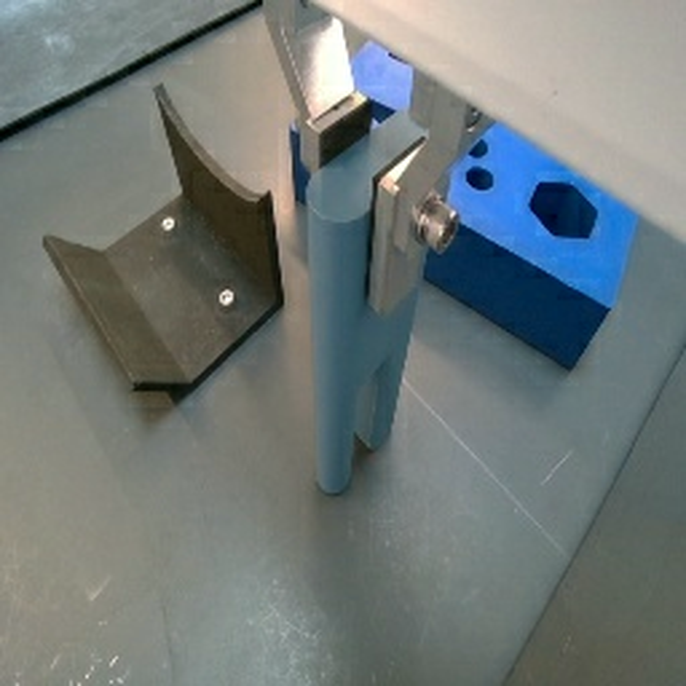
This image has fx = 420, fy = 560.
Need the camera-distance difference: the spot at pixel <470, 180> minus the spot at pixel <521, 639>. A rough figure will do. Around 8 cm deeper.
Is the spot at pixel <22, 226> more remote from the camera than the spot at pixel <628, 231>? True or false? true
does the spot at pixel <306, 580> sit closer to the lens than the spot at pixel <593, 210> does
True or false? true
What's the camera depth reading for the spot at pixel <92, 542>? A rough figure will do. It's about 23 cm away.
